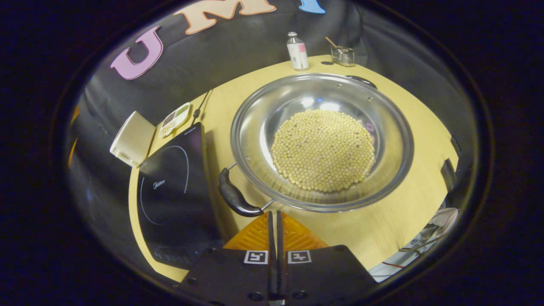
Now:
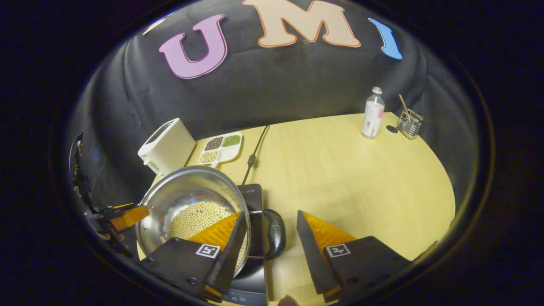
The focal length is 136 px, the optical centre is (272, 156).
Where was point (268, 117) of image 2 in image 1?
[210, 83]
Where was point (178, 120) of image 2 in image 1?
[135, 112]
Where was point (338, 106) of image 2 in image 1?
[268, 57]
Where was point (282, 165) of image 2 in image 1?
[224, 110]
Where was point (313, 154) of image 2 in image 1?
[250, 95]
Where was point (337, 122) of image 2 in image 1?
[271, 69]
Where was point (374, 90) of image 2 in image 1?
[289, 34]
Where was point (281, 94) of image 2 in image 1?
[213, 62]
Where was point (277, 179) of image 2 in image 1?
[221, 121]
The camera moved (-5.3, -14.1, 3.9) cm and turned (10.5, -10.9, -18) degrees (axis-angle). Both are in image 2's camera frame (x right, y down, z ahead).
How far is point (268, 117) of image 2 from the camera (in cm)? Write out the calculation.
In image 1: (210, 83)
Lens distortion: too large to triangulate
Depth ≈ 52.2 cm
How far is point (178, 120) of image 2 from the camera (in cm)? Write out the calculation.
In image 1: (135, 112)
Lens distortion: too large to triangulate
Depth ≈ 42.2 cm
